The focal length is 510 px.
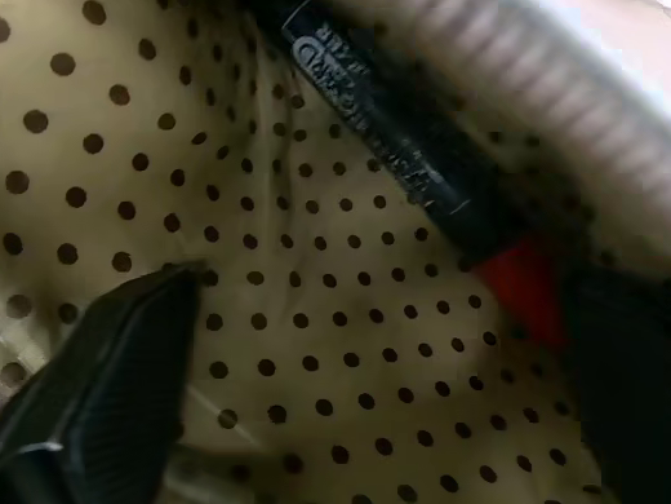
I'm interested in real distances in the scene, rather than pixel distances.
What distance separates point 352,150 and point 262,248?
0.032 m

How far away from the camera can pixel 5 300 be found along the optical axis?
0.252ft

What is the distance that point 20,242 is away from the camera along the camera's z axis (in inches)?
3.07

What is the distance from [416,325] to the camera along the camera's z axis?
114 millimetres

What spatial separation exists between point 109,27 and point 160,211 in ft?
0.108

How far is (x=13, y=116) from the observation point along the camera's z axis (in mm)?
75

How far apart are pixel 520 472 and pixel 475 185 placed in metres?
0.058

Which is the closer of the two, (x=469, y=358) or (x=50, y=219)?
(x=50, y=219)

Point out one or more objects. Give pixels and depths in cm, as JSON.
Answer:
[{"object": "marker", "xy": [436, 184], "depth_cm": 10.7}]

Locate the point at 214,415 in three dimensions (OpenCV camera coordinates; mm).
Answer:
(-22, 30, 93)

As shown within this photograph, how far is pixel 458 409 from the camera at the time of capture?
0.108 m

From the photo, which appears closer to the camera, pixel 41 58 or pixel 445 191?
pixel 41 58

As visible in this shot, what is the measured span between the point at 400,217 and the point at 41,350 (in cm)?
7.7

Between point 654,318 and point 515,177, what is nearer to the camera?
point 654,318

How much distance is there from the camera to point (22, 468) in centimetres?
5.5

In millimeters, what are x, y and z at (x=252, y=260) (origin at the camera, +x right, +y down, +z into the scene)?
(-18, 2, 109)

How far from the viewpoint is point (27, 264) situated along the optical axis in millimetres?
79

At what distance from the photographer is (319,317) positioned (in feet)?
0.358
